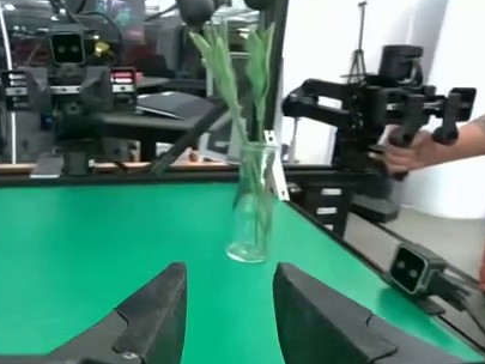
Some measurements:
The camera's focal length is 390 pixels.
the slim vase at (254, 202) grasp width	4.6 centimetres
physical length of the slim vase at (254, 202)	15.5 centimetres
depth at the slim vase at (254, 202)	48.3 centimetres
